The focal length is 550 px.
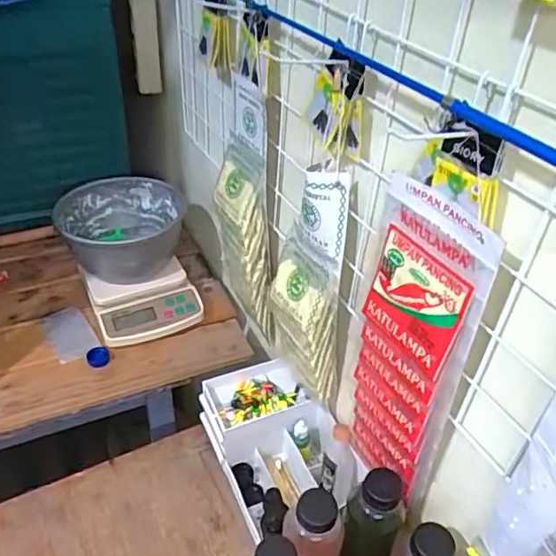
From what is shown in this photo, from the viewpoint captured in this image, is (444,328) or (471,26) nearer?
(471,26)

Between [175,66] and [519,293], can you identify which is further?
[175,66]

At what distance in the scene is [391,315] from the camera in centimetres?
49.3

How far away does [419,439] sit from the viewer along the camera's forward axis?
52.9 centimetres

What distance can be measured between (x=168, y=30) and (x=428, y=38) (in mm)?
473

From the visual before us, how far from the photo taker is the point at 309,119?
549mm

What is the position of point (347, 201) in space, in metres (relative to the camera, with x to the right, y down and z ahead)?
(0.069, -0.076, 0.547)

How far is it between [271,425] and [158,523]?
0.616 ft

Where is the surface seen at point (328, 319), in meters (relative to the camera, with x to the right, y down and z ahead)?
(0.056, 0.046, 0.621)

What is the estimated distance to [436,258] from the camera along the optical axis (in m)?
0.437

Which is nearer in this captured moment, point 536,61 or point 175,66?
point 536,61

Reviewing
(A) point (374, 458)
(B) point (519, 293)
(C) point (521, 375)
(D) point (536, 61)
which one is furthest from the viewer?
(A) point (374, 458)

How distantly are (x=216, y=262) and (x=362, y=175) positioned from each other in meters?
0.586

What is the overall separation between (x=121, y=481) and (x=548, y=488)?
56.2 cm

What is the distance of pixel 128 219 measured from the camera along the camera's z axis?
0.962 metres

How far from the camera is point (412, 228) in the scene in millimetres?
452

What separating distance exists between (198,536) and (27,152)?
2.649 ft

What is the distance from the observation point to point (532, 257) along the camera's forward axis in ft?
1.287

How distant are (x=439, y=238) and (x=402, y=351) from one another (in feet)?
0.370

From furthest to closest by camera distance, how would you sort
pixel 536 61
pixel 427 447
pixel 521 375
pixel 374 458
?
pixel 374 458 → pixel 427 447 → pixel 521 375 → pixel 536 61

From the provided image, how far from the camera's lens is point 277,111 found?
0.637 meters

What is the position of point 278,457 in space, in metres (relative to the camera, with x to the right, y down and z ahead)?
(0.001, 0.255, 0.788)

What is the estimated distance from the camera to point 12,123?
104.1 cm
